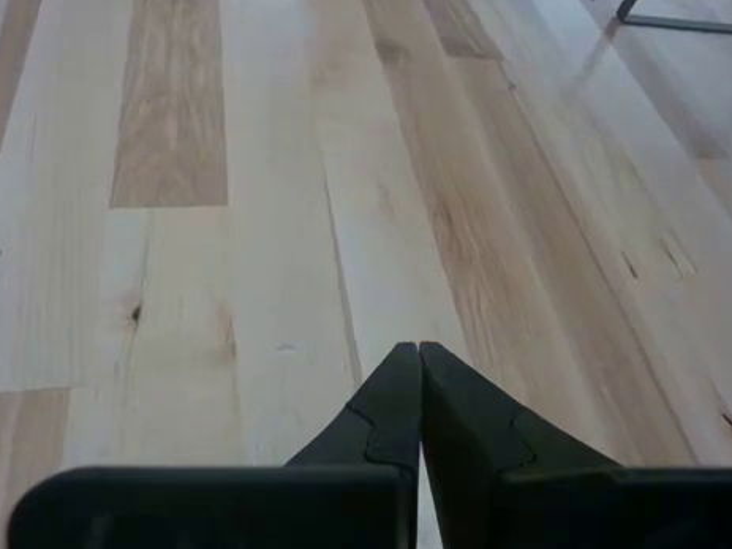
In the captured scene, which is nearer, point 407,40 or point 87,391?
point 87,391

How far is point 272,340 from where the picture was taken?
186 mm

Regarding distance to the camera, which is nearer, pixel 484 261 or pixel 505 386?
pixel 505 386

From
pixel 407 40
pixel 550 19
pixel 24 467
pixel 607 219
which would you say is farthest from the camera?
pixel 550 19

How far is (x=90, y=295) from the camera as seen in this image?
0.597ft

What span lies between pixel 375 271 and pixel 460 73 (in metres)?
0.156

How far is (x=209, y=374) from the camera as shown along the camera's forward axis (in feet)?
0.571

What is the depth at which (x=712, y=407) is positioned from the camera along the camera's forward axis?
0.206m

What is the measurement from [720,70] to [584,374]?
0.988 ft

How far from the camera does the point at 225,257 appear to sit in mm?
201

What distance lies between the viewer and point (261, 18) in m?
0.294

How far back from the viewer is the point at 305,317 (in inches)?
7.61

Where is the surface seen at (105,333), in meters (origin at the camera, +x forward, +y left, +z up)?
(0.175, 0.089, -0.020)

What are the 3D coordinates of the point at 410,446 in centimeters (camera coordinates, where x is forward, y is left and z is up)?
(6.4, -0.6, -2.1)

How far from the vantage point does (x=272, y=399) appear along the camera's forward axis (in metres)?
0.174

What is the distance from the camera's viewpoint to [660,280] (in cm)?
23.9

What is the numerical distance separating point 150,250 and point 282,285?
0.052m

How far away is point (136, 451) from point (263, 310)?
62 mm

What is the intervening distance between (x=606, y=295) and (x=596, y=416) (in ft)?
0.197

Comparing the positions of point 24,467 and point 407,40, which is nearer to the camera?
point 24,467

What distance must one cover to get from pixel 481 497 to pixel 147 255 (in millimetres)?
166

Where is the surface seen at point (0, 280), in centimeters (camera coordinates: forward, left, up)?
(17.8, 12.7, -0.2)

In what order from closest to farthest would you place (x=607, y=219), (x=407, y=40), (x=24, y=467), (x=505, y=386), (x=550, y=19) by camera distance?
(x=24, y=467), (x=505, y=386), (x=607, y=219), (x=407, y=40), (x=550, y=19)
